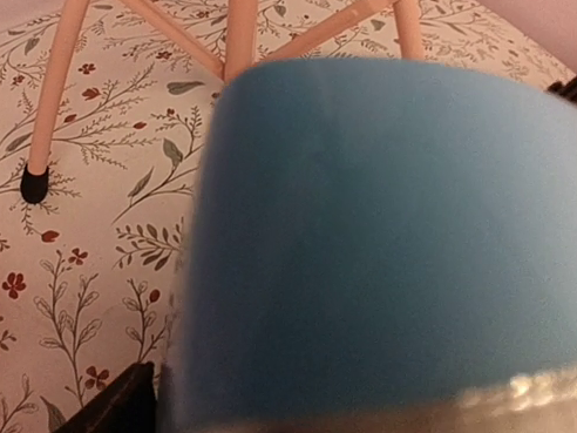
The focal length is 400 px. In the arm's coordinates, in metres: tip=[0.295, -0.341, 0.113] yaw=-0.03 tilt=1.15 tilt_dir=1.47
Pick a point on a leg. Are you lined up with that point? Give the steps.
Leg: at (45, 115)
Where the gripper would land if lowered vertically: (258, 424)
Error right in the image ≈ -0.136 m
Error up in the image ≈ 0.135 m
Image right, in the arm's axes = (cos(yaw), sin(yaw)) = (cos(-0.03), sin(-0.03)) = (1.000, -0.030)
Image up, in the arm's axes = (-sin(yaw), cos(yaw)) = (0.030, 1.000)
Move = error right × image right + error up × image up = -0.136 × (1.000, -0.030) + 0.135 × (0.030, 1.000) = (-0.132, 0.139) m
New position = tip + move = (0.295, -0.341) + (-0.132, 0.139) = (0.163, -0.202) m
Length of the move = √((-0.132)² + 0.139²) = 0.192 m
Lined up (within 0.02 m)? 0.192 ≥ 0.02, so no
